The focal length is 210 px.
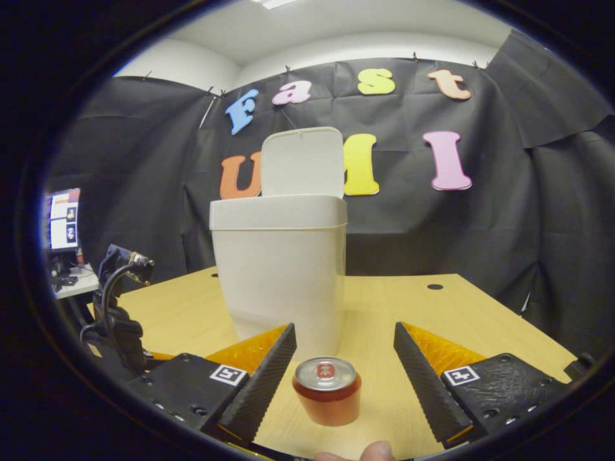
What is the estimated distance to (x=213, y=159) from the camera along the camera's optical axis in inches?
41.85

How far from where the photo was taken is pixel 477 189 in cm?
55.2

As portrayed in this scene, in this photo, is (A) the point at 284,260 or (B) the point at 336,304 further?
(B) the point at 336,304

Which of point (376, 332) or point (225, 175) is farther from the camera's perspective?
point (225, 175)

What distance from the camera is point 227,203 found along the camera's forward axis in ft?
0.885

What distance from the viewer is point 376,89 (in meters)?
0.726

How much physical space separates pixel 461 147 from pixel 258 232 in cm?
80.2

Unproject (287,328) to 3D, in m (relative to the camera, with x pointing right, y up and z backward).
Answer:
(-0.018, -0.084, -0.140)

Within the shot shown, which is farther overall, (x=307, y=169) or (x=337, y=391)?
(x=307, y=169)

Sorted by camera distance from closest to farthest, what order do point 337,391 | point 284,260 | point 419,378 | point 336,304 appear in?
point 419,378 → point 337,391 → point 284,260 → point 336,304

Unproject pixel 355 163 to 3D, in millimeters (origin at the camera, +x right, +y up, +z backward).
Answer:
(186, 311, -773)

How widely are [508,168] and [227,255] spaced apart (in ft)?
3.134

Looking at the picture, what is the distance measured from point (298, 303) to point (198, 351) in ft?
0.782

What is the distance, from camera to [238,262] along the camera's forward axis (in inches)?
10.66

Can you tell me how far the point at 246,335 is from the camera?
29.1cm

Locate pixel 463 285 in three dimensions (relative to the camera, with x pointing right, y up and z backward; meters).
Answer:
(0.479, -0.199, -0.479)

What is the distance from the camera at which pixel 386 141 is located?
0.721 m

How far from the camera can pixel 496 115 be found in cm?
44.3

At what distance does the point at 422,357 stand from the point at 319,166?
41.6 cm

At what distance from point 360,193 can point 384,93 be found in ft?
1.964

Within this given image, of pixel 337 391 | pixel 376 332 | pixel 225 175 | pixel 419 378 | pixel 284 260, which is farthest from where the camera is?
pixel 225 175

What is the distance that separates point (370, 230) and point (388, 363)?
0.578m

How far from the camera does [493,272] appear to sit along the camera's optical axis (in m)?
0.530
